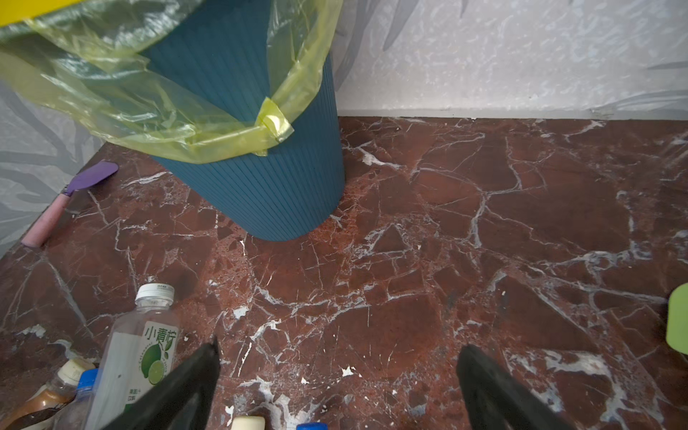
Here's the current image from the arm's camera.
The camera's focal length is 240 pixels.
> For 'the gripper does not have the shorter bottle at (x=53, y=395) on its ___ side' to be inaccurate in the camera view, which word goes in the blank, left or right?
Left
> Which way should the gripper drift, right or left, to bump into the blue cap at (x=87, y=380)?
Left
